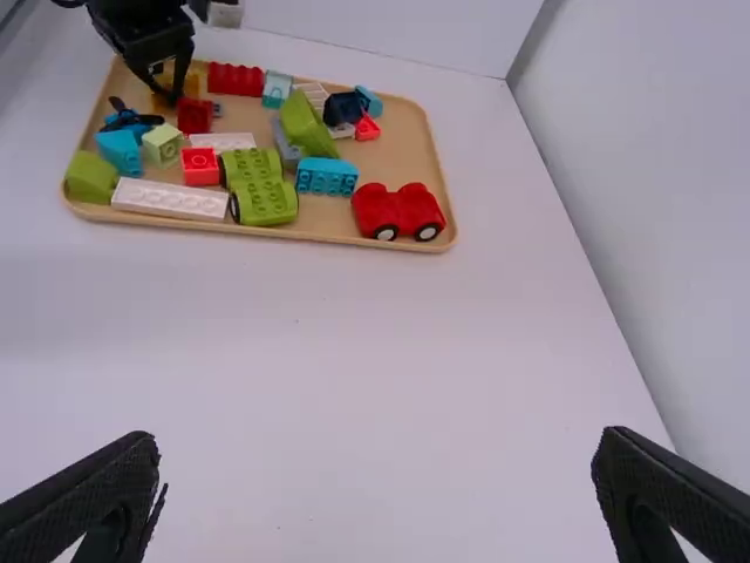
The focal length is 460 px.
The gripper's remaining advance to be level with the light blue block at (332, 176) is 16 in.
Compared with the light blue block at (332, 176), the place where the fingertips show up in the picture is lower.
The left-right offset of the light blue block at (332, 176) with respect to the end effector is 2 in to the left.
